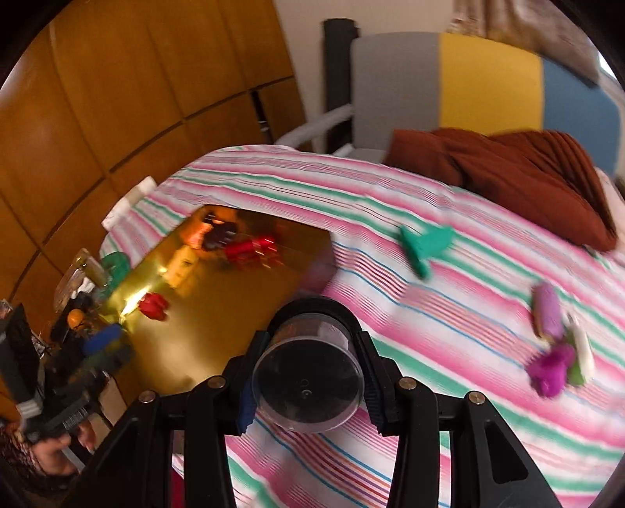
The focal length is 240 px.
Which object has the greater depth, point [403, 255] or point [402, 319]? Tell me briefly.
That would be point [403, 255].
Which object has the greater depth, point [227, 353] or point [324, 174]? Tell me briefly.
That would be point [324, 174].
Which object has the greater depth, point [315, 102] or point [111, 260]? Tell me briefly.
That would be point [315, 102].
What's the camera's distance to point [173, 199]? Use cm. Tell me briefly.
That's 55.8 cm.
